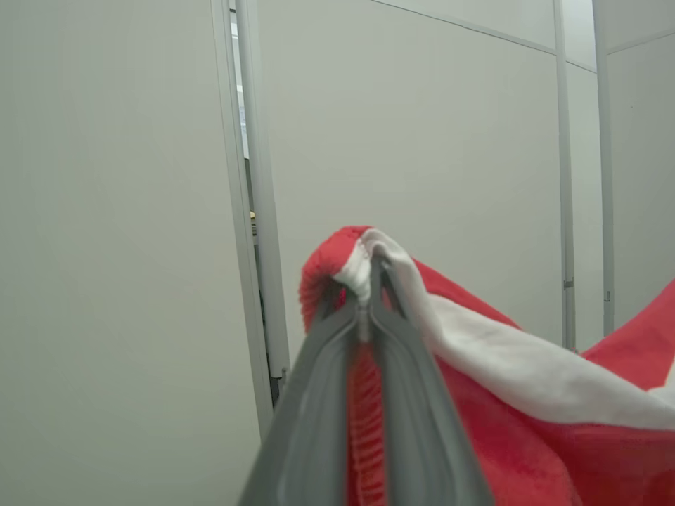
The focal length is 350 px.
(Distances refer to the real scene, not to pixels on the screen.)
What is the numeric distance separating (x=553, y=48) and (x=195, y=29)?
984 mm

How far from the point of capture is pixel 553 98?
39.24 inches

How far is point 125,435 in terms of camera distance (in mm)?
557

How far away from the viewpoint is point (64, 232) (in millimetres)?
517

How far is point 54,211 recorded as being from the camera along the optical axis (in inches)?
20.13

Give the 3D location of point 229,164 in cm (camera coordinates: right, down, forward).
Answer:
(-19.1, -15.9, 62.2)

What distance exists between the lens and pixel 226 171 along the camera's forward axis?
0.618 m

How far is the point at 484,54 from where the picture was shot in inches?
33.65

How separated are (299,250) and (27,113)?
1.476ft

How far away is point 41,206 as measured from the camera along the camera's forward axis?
1.654ft

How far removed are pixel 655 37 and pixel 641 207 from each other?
0.417 meters

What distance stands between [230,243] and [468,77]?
71.6 centimetres

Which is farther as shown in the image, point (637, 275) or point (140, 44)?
point (637, 275)

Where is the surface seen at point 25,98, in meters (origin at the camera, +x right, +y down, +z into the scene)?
(-0.436, -0.216, 0.489)

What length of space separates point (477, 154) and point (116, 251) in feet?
2.691

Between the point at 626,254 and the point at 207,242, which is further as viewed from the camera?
the point at 626,254

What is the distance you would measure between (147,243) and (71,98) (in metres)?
0.235

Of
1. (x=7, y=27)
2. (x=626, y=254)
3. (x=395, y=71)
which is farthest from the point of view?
(x=626, y=254)

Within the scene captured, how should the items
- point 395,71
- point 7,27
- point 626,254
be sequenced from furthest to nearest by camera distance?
point 626,254 > point 395,71 > point 7,27

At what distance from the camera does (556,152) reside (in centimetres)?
101.9

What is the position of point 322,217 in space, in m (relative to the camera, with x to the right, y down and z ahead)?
(-0.031, -0.072, 0.696)

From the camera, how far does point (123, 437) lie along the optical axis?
55.6 centimetres

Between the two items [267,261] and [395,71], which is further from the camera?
[395,71]
